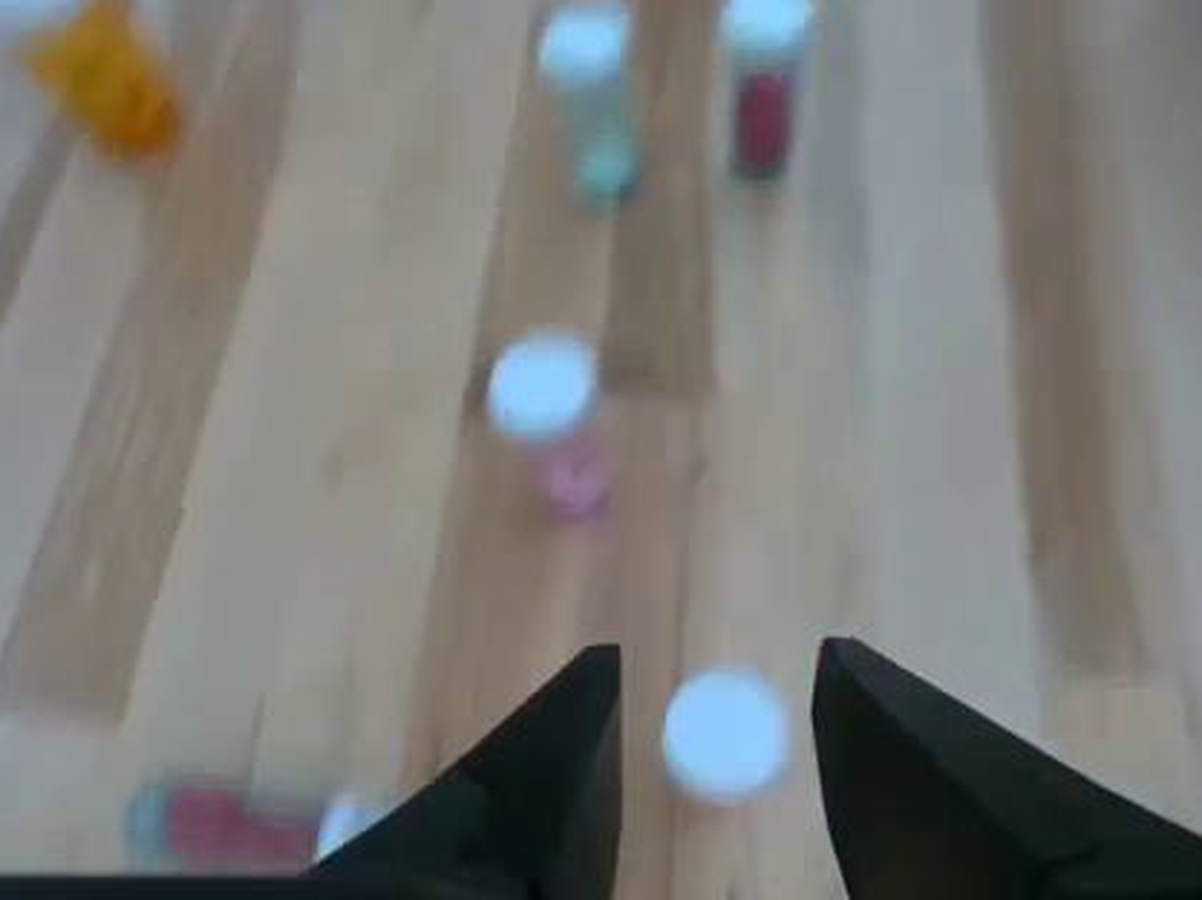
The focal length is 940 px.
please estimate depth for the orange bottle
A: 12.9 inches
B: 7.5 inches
A
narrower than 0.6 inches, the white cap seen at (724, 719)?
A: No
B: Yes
A
